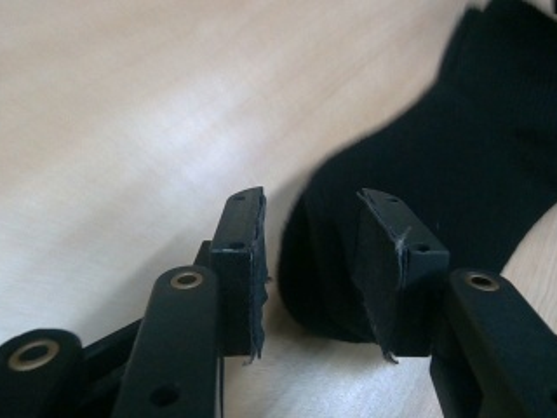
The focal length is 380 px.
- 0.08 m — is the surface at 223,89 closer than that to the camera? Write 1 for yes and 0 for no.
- 0
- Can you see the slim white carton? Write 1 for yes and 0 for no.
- 0
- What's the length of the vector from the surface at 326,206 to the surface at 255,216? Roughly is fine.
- It comes to 0.08 m.
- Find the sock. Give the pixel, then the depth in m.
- 465,166, 0.20 m
